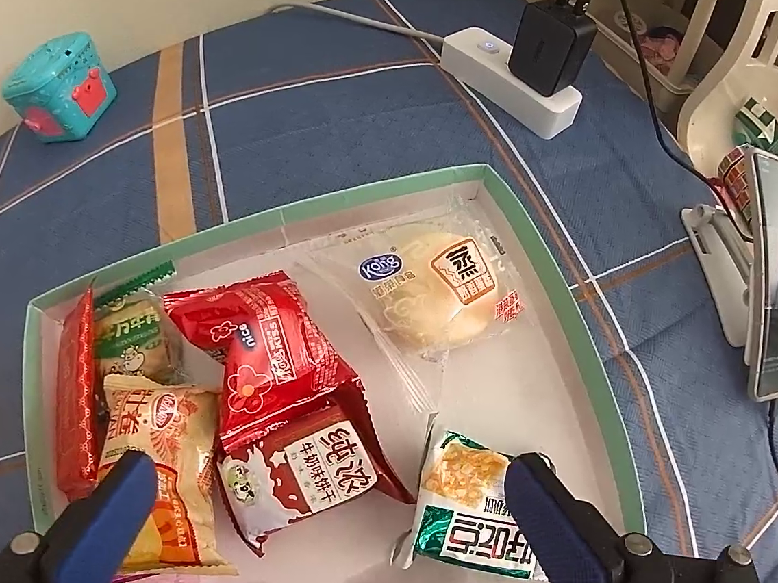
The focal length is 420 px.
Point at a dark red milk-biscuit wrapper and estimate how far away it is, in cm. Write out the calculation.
Pixel: (298, 452)
Edges: (244, 281), (323, 509)
Size in pixels = √((323 - 244)² + (509 - 281)²) = 241 px
Physical size ≈ 10.5 cm
Depth = focal length · physical size / size in pixels = 420 · 10.5 / 241 = 18.3 cm
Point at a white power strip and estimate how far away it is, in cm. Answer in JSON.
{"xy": [477, 57], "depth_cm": 25.9}
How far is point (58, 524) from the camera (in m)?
0.07
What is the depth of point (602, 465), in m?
0.17
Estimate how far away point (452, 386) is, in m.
0.20
